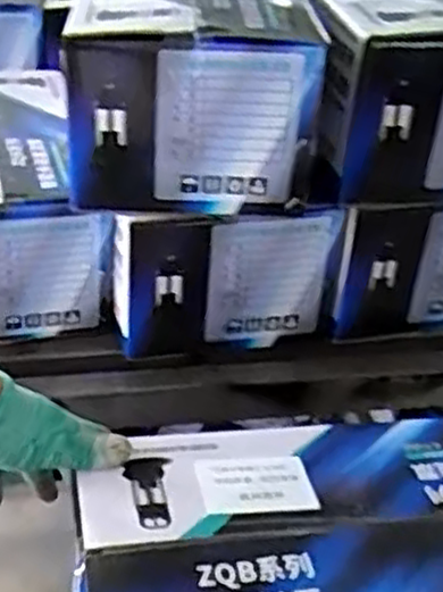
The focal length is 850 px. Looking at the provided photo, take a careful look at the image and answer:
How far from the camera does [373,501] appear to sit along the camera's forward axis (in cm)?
61.4

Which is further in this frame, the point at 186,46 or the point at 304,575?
the point at 186,46

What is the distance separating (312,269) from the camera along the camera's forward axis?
3.030ft

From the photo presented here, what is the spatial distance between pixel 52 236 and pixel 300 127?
0.271m

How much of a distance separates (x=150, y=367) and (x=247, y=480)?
1.088 ft

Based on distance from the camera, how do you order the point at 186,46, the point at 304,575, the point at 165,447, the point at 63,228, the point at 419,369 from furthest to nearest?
the point at 419,369
the point at 63,228
the point at 186,46
the point at 165,447
the point at 304,575

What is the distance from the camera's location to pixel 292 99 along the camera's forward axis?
31.00 inches

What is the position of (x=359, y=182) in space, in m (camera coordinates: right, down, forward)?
(0.145, -0.119, 0.925)

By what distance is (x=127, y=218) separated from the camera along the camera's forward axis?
0.842 meters

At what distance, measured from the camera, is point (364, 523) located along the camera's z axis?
0.580m

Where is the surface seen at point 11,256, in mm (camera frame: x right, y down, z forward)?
(-217, -41, 874)

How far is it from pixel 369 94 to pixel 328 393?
12.59 inches

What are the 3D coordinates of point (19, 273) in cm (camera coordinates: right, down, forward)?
(-21.2, -2.4, 88.9)

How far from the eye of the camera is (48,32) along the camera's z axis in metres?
1.411

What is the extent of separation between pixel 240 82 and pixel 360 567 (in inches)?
16.89

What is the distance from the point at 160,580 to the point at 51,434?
0.447 feet

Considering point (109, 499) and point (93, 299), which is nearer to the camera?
point (109, 499)

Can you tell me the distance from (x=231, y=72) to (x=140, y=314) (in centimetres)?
27.7

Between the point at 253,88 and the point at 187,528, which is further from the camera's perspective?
the point at 253,88

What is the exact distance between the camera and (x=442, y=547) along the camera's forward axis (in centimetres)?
56.2

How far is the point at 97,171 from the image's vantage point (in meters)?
0.829

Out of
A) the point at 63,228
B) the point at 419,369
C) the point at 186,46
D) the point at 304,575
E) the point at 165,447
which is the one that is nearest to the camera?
the point at 304,575

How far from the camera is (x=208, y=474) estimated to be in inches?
24.13
